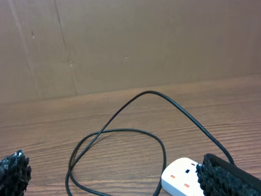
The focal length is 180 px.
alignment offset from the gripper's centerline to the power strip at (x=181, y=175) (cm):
9.5 right; 14.2 down
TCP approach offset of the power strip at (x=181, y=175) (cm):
11.7
